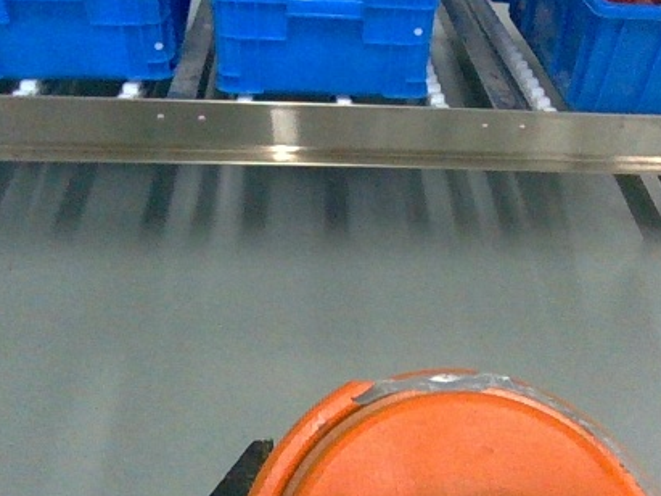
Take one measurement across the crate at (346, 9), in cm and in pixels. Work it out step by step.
Physical span ≈ 30.2 cm
Edges: (214, 9), (435, 9)
Apparent span = 435 - 214 = 221 px
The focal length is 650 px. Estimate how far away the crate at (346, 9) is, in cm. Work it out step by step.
Distance from the camera = focal length * physical span / apparent span = 650 * 30.2 / 221 = 88.8 cm
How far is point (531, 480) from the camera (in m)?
0.067
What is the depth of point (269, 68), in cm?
93.8
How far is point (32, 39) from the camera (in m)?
0.914
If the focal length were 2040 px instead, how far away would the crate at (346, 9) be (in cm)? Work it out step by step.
Distance from the camera = focal length * physical span / apparent span = 2040 * 30.2 / 221 = 278.8 cm
